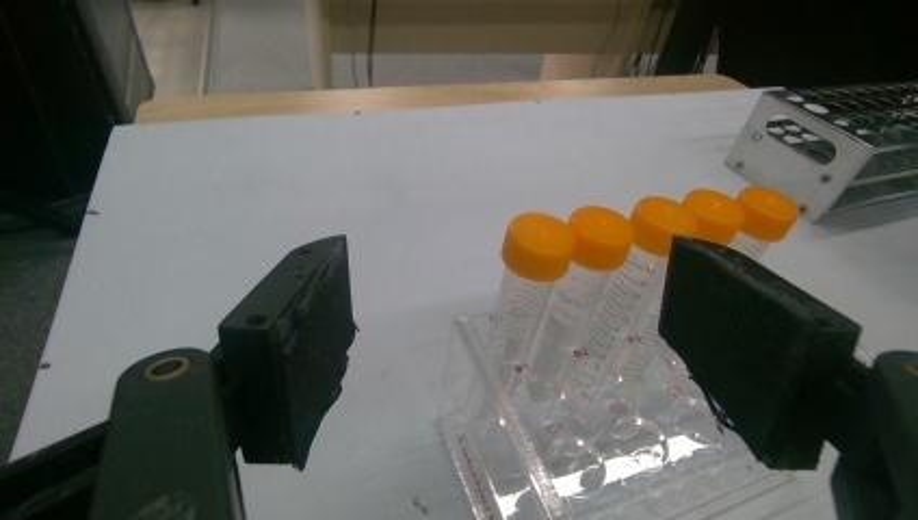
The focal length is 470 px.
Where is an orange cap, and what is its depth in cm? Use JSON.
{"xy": [540, 235], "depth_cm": 13.8}
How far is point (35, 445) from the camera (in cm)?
19.0
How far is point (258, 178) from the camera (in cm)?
34.7
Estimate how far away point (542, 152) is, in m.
0.426
